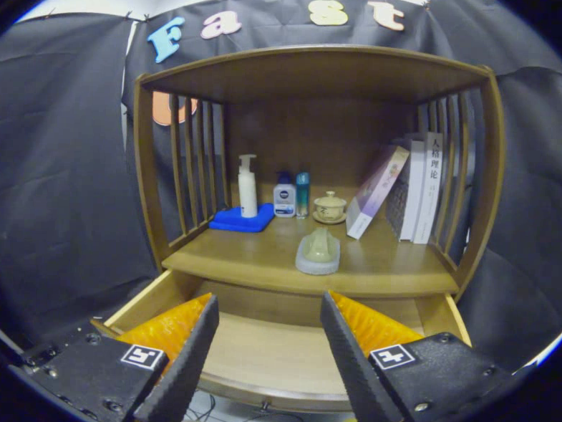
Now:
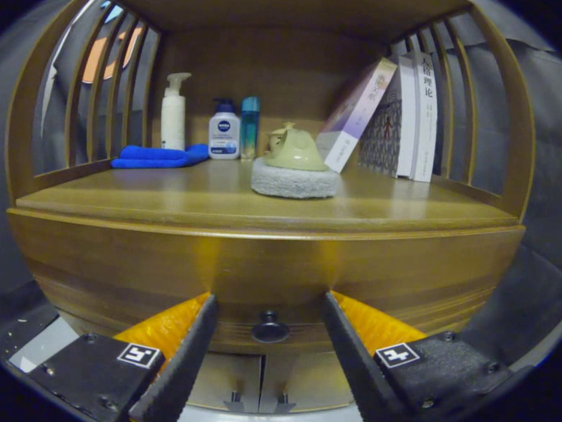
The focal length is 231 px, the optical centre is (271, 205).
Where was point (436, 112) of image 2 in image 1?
[438, 188]
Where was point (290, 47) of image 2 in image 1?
[331, 122]
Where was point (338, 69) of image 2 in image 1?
[372, 136]
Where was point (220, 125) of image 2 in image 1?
[281, 193]
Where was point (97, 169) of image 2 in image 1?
[200, 230]
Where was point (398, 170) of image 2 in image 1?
[401, 237]
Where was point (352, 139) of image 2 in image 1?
[368, 217]
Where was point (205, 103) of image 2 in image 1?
[270, 174]
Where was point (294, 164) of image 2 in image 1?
[316, 258]
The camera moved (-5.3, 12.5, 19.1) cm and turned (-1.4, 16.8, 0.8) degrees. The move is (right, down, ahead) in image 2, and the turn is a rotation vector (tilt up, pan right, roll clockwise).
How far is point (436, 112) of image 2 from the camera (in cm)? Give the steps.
Same point in image 1: (438, 188)
Lens distortion: too large to triangulate
Estimated depth: about 27.0 cm
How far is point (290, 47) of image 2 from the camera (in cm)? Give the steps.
Same point in image 1: (331, 122)
Lens distortion: too large to triangulate
Estimated depth: about 38.0 cm
